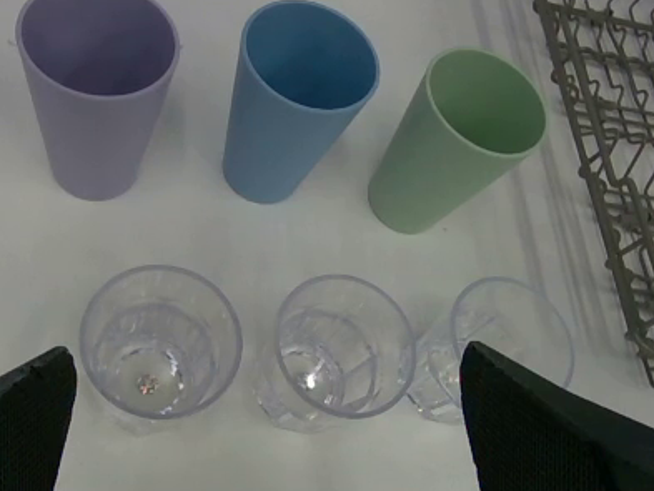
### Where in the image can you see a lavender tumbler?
column 97, row 82

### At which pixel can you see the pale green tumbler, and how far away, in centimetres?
column 460, row 143, 40.6 cm

